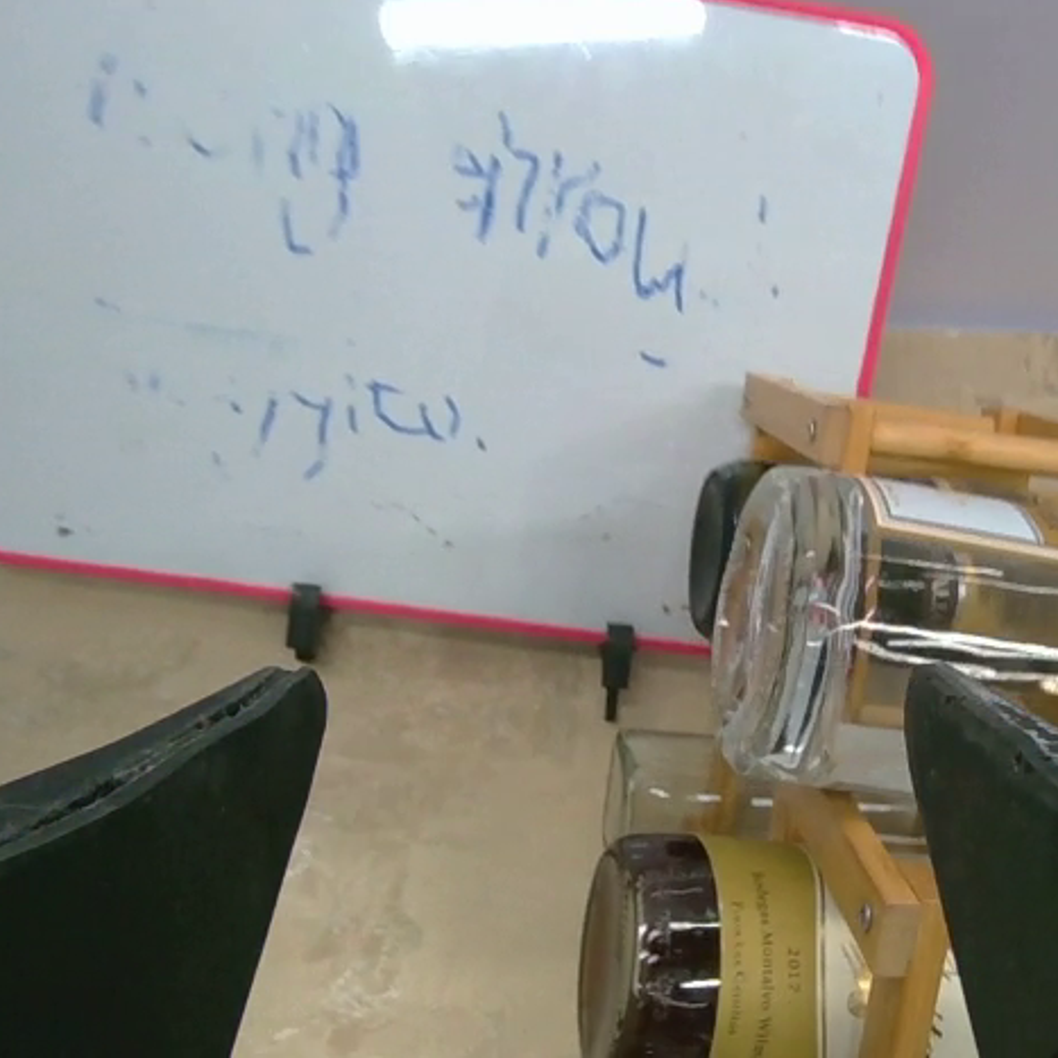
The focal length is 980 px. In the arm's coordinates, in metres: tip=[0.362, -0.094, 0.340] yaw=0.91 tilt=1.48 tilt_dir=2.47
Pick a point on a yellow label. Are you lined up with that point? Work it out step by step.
Yellow label: at (762, 875)
Where the gripper would land if lowered vertically: (506, 1045)
Gap right in the image ~ 0.061 m
Gap up in the image ~ 0.017 m
Image right, in the arm's axes = (cos(yaw), sin(yaw)) = (cos(0.91), sin(0.91)) = (0.614, 0.790)
Image up, in the arm's axes = (-sin(yaw), cos(yaw)) = (-0.790, 0.614)
Move = gap right * image right + gap up * image up = 0.061 * (0.614, 0.790) + 0.017 * (-0.790, 0.614) = (0.024, 0.059) m
New position = tip + move = (0.362, -0.094) + (0.024, 0.059) = (0.386, -0.035) m
Length of the move = sqrt(0.024**2 + 0.059**2) = 0.064 m
Lined up (within 0.02 m)? 0.064 >= 0.02, so no
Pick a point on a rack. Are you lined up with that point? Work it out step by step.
Rack: at (1002, 447)
Where the gripper would land if lowered vertically: (506, 1045)
Gap right in the image ~ 0.138 m
Gap up in the image ~ 0.145 m
Image right, in the arm's axes = (cos(yaw), sin(yaw)) = (cos(0.91), sin(0.91)) = (0.614, 0.790)
Image up, in the arm's axes = (-sin(yaw), cos(yaw)) = (-0.790, 0.614)
Move = gap right * image right + gap up * image up = 0.138 * (0.614, 0.790) + 0.145 * (-0.790, 0.614) = (-0.030, 0.198) m
New position = tip + move = (0.362, -0.094) + (-0.030, 0.198) = (0.332, 0.104) m
Length of the move = sqrt((-0.030)**2 + 0.198**2) = 0.200 m
Lined up (within 0.02 m)? 0.200 >= 0.02, so no
